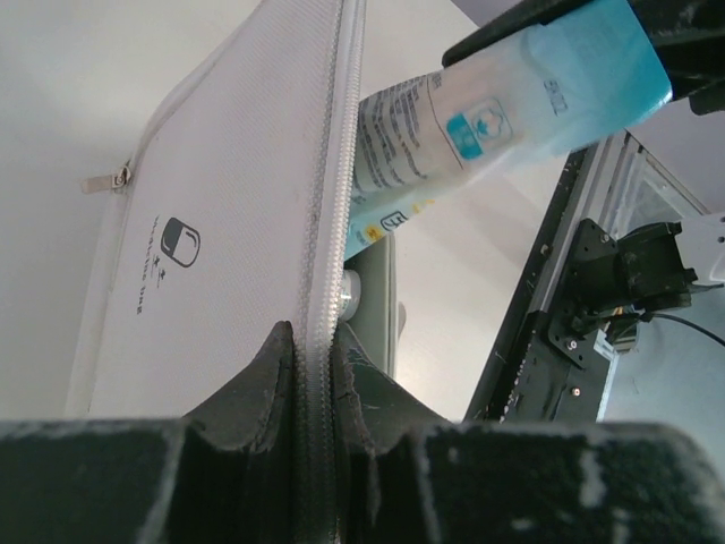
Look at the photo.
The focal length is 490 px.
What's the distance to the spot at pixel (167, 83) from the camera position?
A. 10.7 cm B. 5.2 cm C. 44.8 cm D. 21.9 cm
C
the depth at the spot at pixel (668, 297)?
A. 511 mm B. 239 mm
A
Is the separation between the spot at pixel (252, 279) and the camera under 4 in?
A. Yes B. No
B
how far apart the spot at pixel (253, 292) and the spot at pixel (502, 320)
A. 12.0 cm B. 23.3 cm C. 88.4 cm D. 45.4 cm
D
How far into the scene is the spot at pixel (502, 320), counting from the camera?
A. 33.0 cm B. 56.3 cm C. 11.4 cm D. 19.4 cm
B
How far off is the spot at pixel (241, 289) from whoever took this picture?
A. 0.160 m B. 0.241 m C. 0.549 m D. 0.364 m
A
